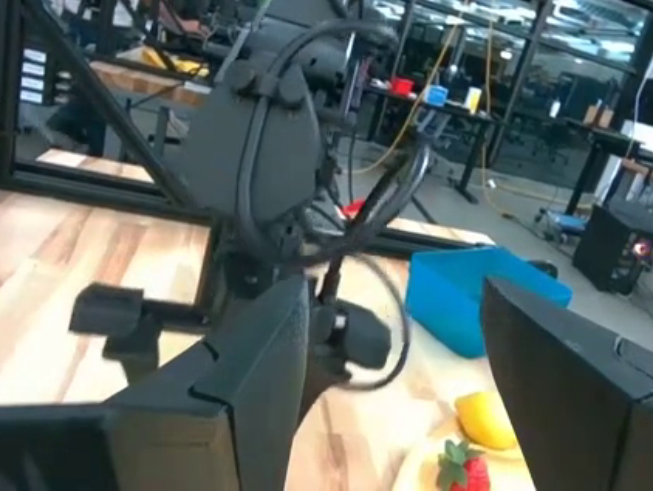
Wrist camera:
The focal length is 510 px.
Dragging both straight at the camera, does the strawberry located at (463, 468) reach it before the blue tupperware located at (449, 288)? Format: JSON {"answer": "yes"}
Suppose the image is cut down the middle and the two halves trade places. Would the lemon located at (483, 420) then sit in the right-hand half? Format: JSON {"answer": "no"}
